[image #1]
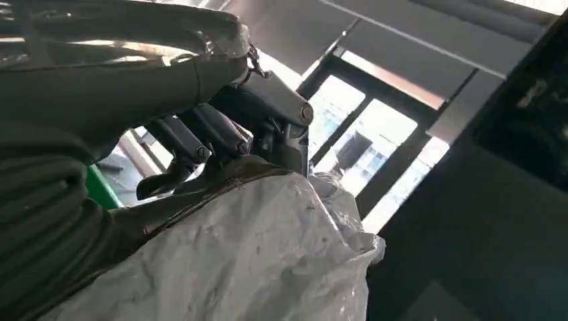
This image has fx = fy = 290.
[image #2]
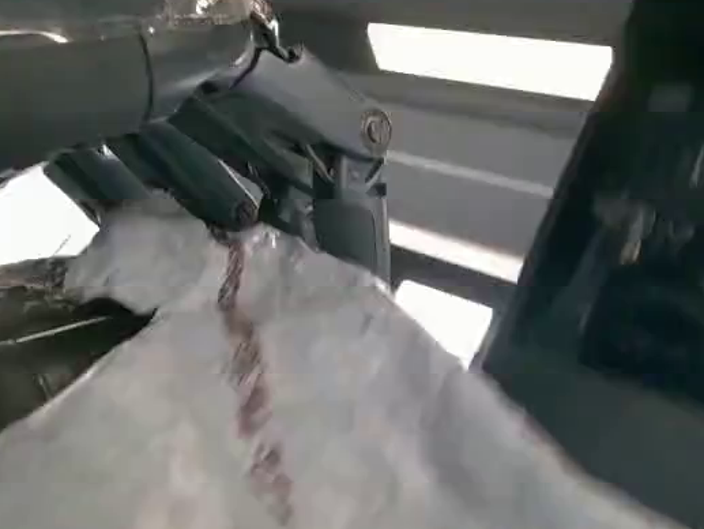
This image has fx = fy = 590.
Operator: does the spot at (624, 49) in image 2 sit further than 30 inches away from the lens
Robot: nope
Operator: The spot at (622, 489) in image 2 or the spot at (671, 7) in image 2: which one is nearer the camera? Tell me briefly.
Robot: It's the spot at (622, 489) in image 2.
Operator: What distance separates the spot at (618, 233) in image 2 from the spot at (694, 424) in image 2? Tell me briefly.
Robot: My estimate is 3.9 inches.
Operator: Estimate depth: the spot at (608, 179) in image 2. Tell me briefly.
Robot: It's about 12.5 inches away.
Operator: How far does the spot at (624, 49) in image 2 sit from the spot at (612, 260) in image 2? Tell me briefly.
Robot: Somewhere around 5.8 inches.
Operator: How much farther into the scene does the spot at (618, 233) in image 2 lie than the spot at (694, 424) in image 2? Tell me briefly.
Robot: That's about 2.1 inches.
